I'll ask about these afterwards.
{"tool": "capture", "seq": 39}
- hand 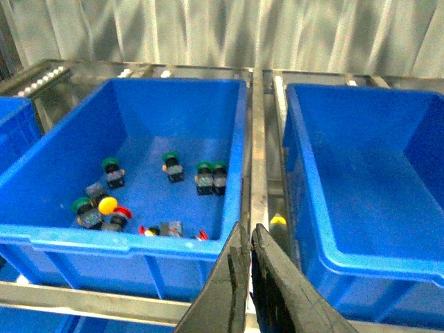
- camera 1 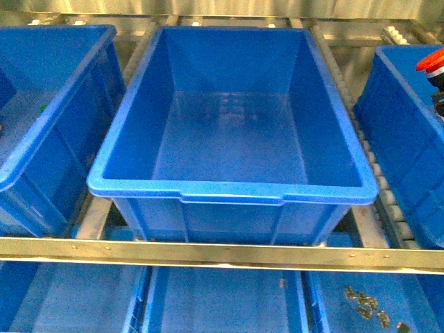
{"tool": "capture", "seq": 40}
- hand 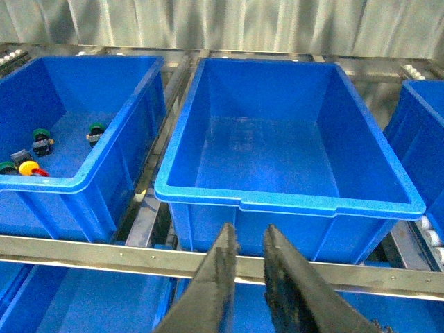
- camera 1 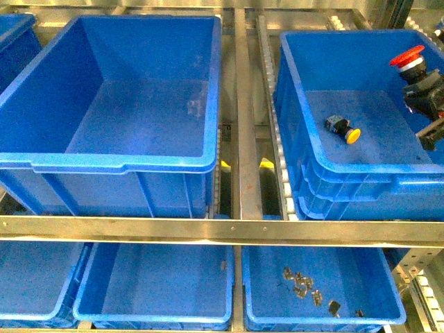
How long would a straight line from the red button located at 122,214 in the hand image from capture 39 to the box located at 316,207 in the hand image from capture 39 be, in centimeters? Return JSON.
{"result_cm": 36.3}
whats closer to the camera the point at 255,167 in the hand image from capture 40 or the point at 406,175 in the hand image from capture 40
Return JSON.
{"result": "point at 406,175 in the hand image from capture 40"}
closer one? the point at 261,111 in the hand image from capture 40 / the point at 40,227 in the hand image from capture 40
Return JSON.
{"result": "point at 40,227 in the hand image from capture 40"}
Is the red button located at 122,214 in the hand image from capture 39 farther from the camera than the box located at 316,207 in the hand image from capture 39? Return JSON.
{"result": true}
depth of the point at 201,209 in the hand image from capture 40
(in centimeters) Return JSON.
{"result_cm": 38.6}
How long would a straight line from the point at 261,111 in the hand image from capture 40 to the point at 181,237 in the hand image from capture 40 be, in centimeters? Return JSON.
{"result_cm": 49.2}
